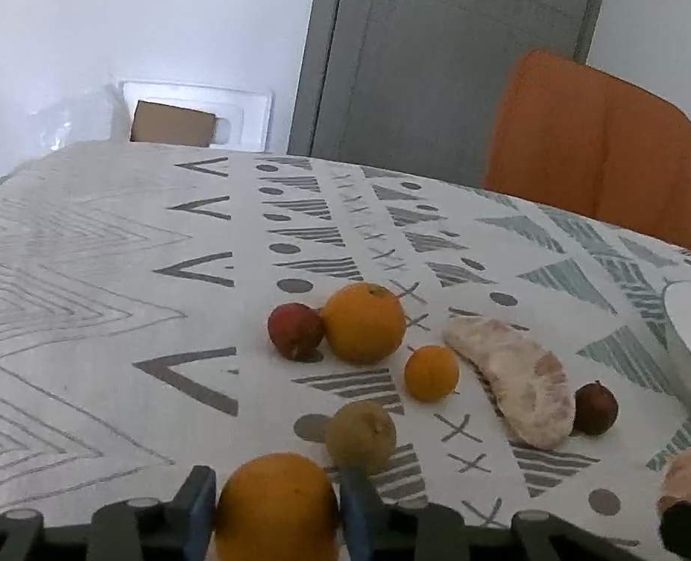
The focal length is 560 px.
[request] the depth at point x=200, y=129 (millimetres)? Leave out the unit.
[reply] 1597
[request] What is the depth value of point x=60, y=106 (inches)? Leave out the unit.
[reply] 54.9
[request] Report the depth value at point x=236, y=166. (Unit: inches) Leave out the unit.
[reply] 17.7
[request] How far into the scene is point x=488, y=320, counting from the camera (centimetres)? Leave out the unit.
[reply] 29.2
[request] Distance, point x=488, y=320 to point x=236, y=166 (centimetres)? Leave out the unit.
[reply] 25.7
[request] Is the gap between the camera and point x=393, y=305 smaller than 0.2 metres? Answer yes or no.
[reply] no
